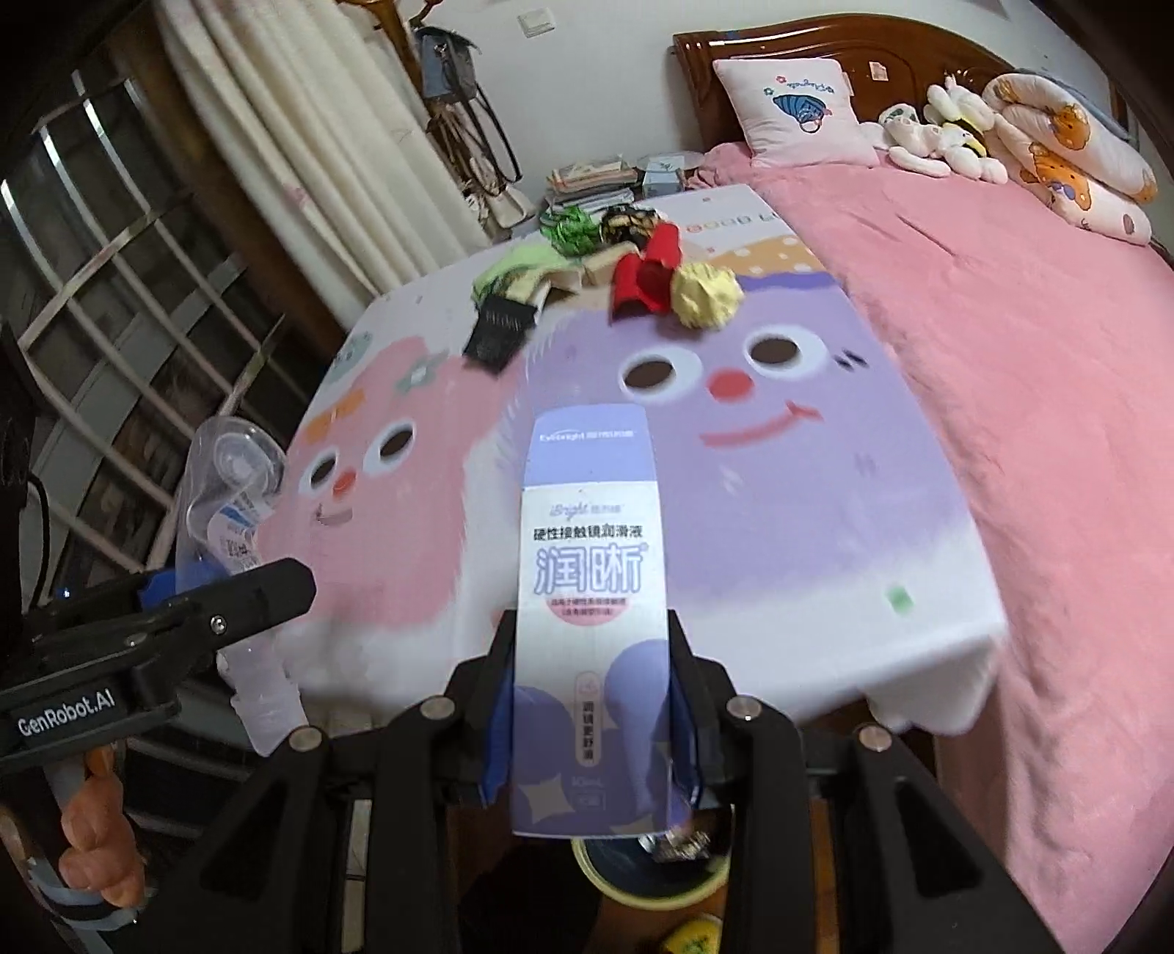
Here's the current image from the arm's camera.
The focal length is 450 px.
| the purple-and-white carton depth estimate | 10 cm |
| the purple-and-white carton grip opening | 3 cm |
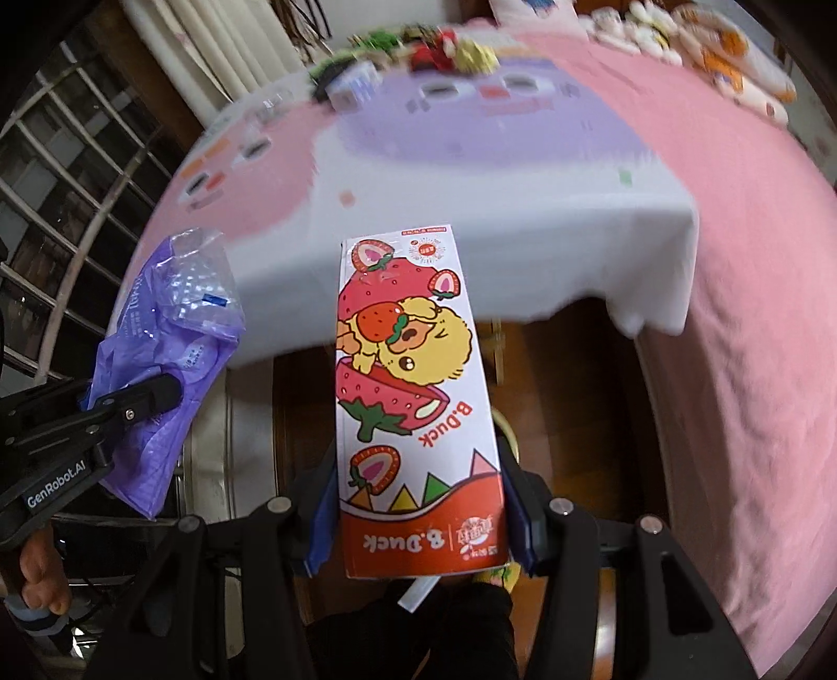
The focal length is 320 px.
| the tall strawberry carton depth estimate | 11 cm |
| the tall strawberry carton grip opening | 5 cm |
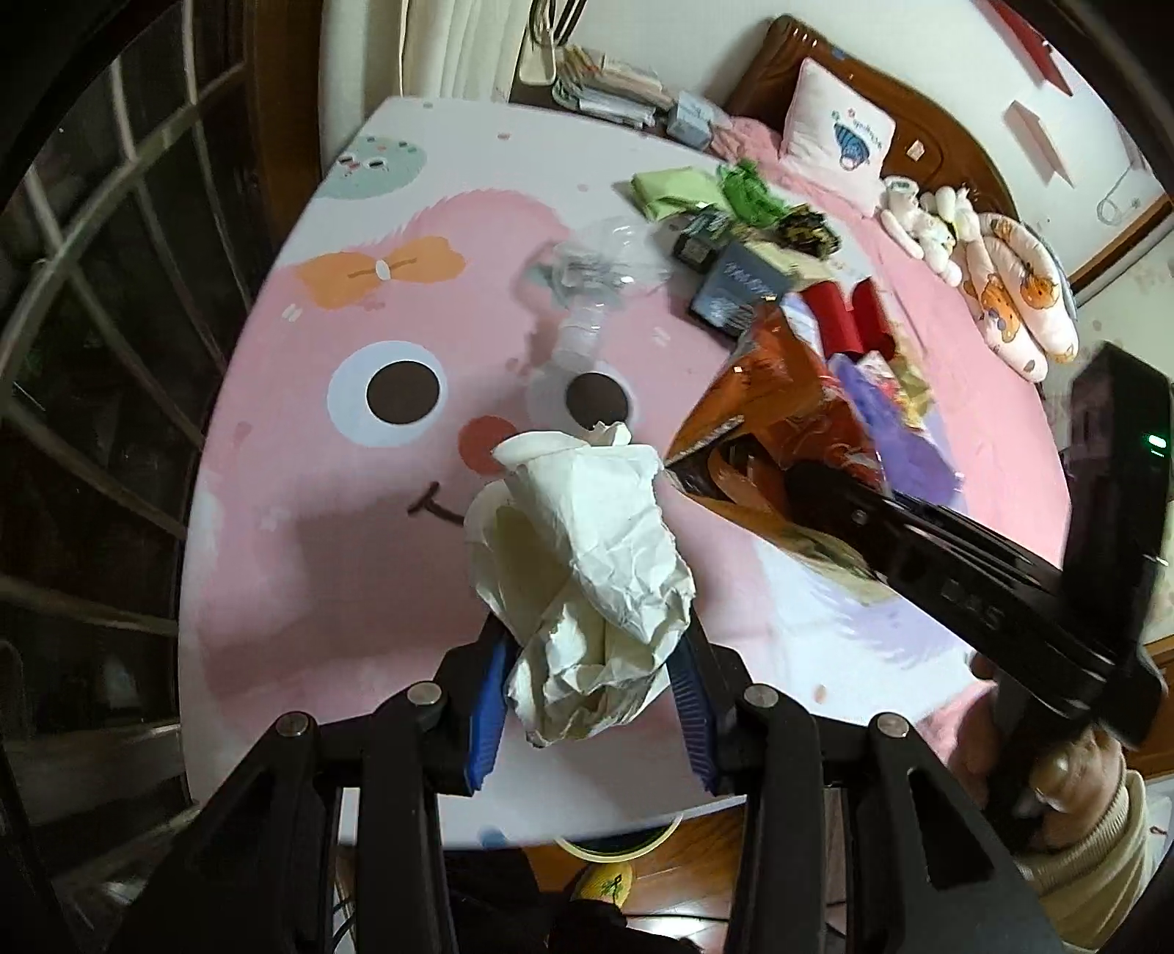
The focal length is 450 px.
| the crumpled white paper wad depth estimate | 9 cm |
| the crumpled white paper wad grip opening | 4 cm |
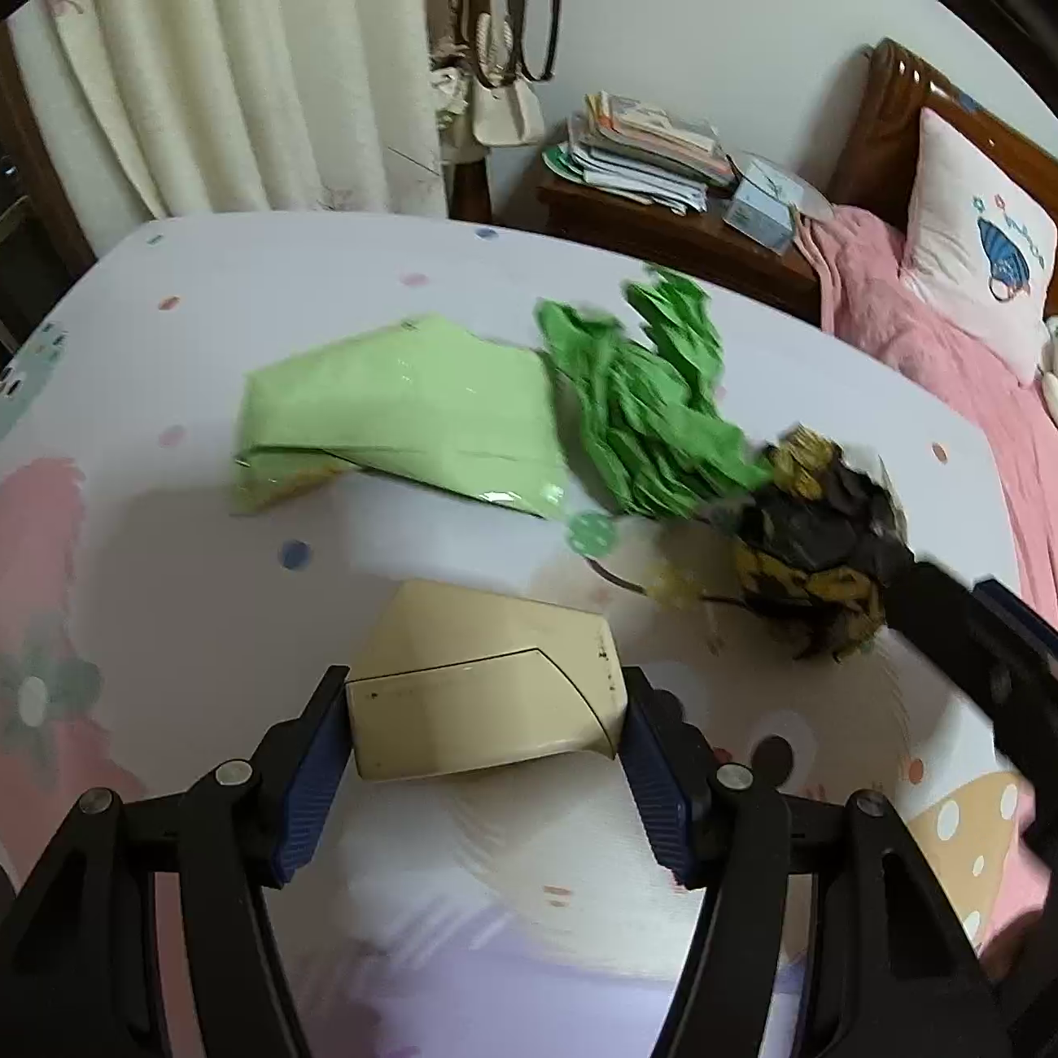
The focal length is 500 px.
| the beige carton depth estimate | 10 cm |
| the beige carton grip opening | 4 cm |
